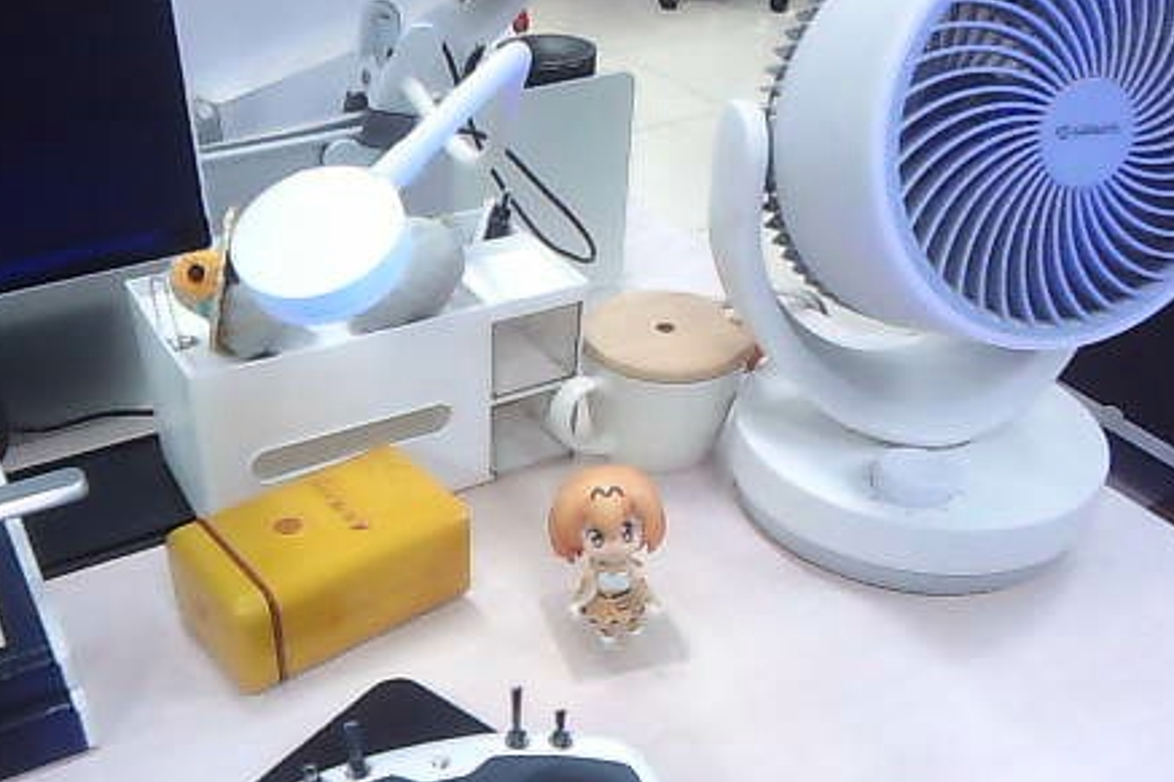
Determine whether the yellow box located at [331, 560] is wider than 20 cm. Write 1 for yes and 0 for no.
0

Range to the yellow box located at [331, 560], in centimeters?
Relative to the camera, the yellow box located at [331, 560] sits at a depth of 59.4 cm.

Length of the yellow box located at [331, 560], in centimeters?
Based on the photo, the length of the yellow box located at [331, 560] is estimated at 15.0 cm.

